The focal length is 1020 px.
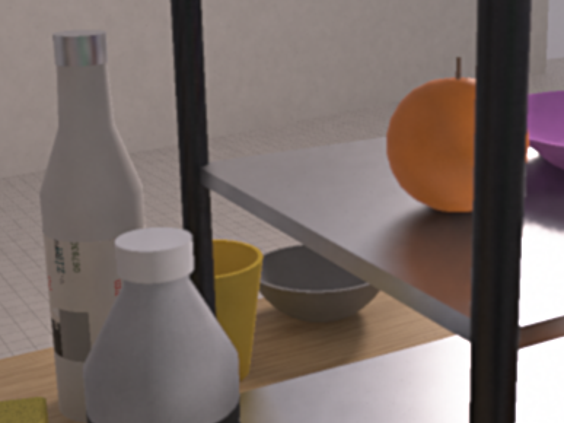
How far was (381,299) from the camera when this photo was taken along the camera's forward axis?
800 millimetres

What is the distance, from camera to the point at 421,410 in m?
0.607

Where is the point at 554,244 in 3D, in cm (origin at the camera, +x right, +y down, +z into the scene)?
(11.7, 1.4, 43.4)

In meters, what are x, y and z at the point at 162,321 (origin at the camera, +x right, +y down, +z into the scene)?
(-0.046, 0.043, 0.400)

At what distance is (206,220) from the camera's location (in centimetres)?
58.8

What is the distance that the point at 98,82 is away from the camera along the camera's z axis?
1.925 ft

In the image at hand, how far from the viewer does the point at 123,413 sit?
1.310 feet

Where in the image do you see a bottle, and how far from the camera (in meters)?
(162,394), 0.395 meters

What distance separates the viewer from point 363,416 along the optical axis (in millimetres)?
603

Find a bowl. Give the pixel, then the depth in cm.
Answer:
(311,276), 81.7 cm

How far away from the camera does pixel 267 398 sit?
24.75 inches

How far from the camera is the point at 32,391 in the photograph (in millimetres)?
672
